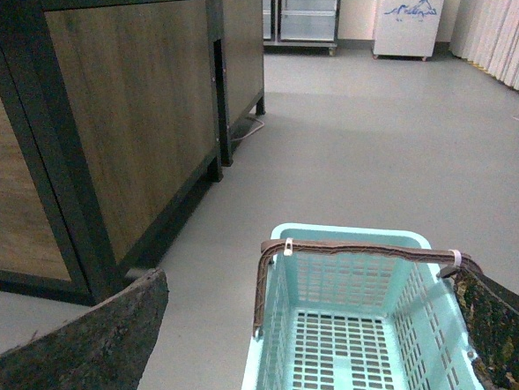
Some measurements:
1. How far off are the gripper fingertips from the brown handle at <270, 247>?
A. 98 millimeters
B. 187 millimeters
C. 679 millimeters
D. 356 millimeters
D
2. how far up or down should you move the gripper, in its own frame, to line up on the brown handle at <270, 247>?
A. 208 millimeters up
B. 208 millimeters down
B
